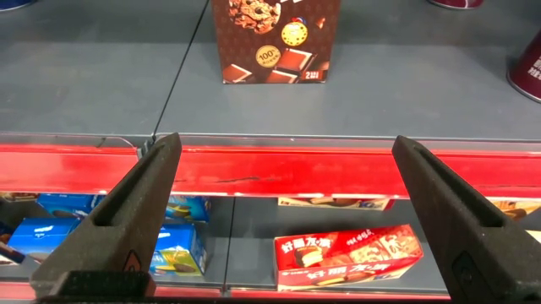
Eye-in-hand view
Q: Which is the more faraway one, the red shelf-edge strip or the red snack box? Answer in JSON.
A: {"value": "red snack box"}
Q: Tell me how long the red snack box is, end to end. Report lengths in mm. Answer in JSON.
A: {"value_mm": 250}
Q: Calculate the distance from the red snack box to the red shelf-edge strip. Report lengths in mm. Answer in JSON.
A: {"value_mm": 320}
